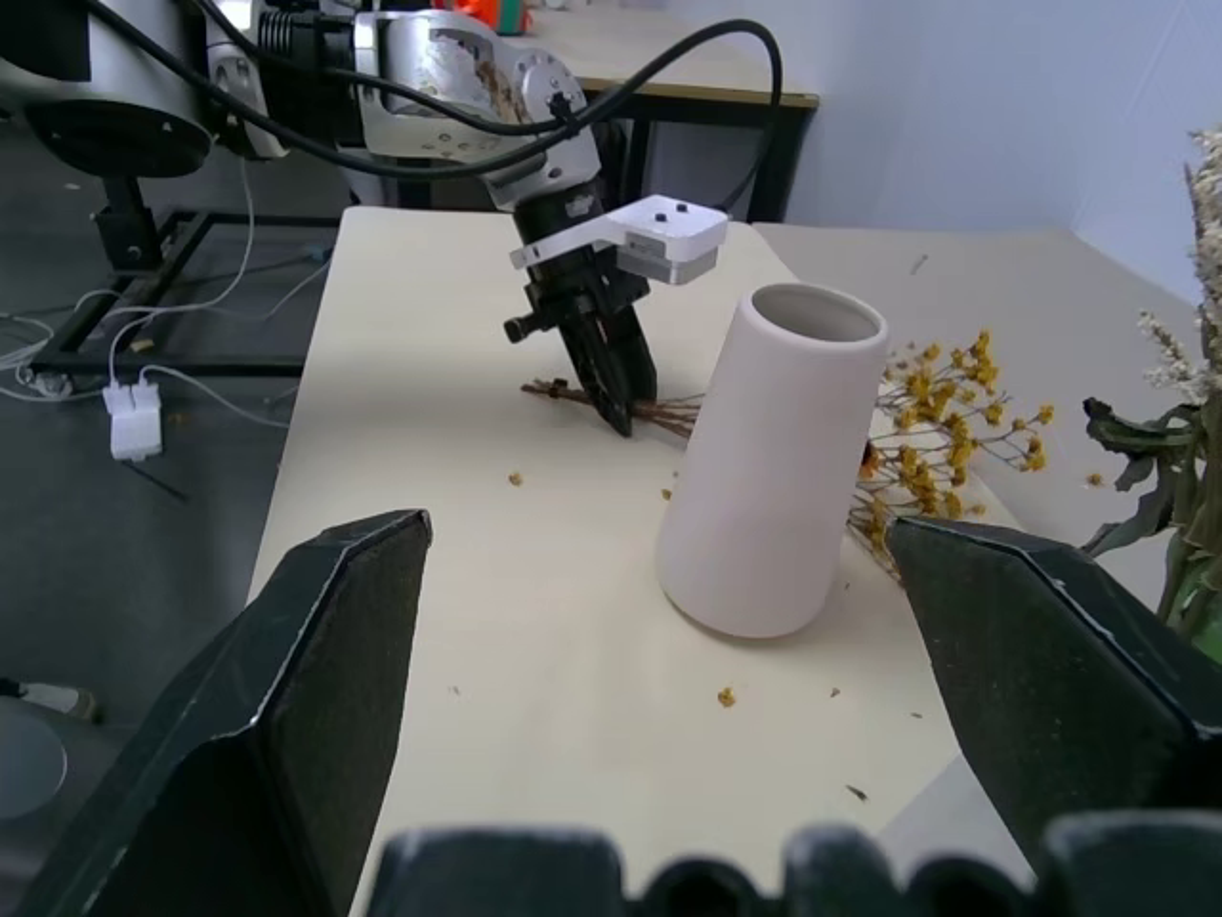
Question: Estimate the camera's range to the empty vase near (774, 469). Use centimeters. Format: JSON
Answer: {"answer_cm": 28.4}

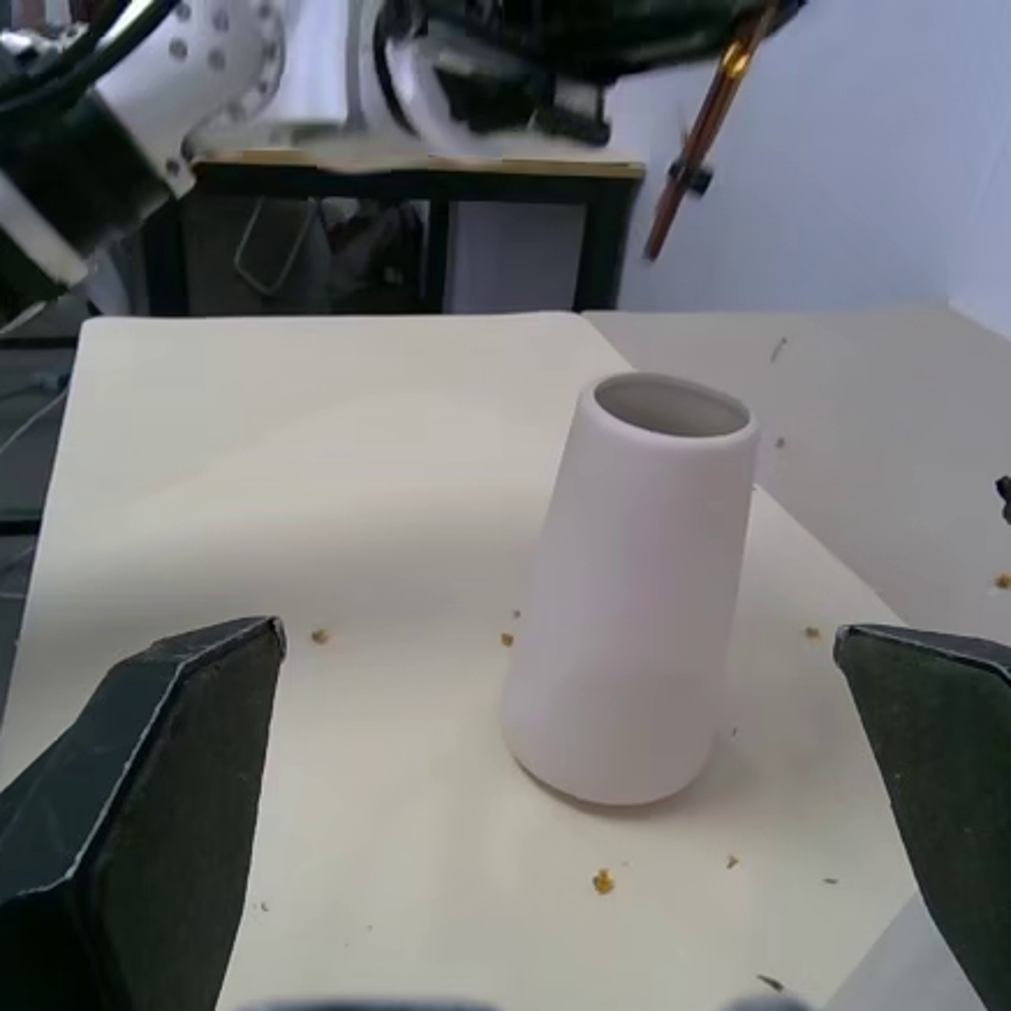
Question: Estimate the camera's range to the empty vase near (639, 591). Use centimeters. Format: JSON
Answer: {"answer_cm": 28.2}

